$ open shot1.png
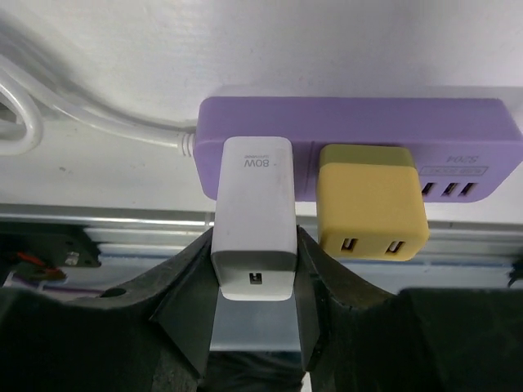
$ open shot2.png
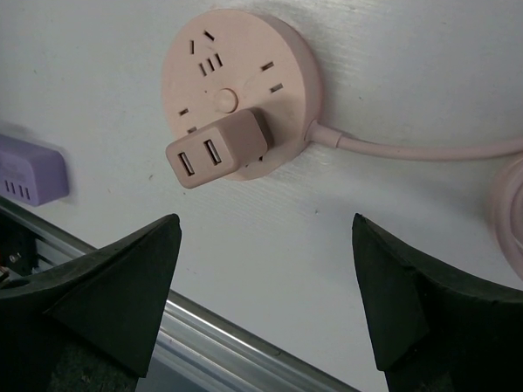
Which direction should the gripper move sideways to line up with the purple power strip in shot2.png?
Left.
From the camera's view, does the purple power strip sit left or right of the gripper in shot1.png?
Right.
